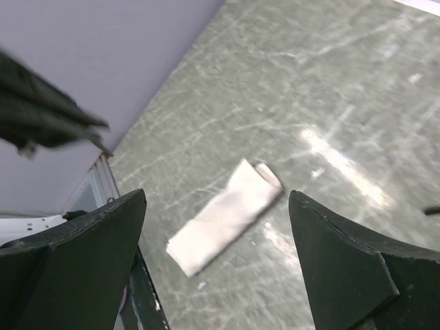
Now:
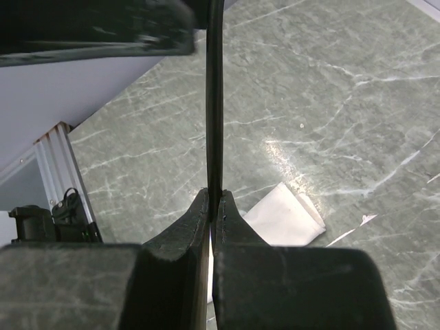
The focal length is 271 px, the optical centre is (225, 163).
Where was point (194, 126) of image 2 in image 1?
[186, 131]
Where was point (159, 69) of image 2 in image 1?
[160, 95]
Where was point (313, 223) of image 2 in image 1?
[268, 186]
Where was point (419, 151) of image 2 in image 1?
[352, 105]
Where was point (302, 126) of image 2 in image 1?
[260, 109]
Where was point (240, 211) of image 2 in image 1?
[222, 189]
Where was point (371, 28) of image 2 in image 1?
[306, 12]
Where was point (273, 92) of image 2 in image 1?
[237, 88]
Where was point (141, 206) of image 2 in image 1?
[156, 202]
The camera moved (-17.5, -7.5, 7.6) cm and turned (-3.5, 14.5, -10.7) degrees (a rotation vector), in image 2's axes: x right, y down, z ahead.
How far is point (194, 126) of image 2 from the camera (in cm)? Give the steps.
In image 1: (186, 131)
Lens distortion: small
With the camera's turn undone = (186, 131) rotated by (3.5, -14.5, 10.7) degrees = (120, 97)
Shift in x = 120 - 194 = -74 px
Pixels from centre = 120 - 225 = -105 px
Depth = (focal length * move right - pixels from centre * move ahead) / shift = (271 * (-17.5) - (-105) * 7.6) / (-74) = (-4742.5 - (-798)) / (-74) = -3944.5 / (-74) = 53.3 cm
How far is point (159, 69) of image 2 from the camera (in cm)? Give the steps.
In image 1: (160, 95)
Lens distortion: small
With the camera's turn undone = (160, 95) rotated by (3.5, -14.5, 10.7) degrees = (97, 51)
Shift in x = 97 - 159 = -62 px
Pixels from centre = 97 - 225 = -128 px
Depth = (focal length * move right - pixels from centre * move ahead) / shift = (271 * (-17.5) - (-128) * 7.6) / (-62) = (-4742.5 - (-972.8)) / (-62) = -3769.7 / (-62) = 60.8 cm
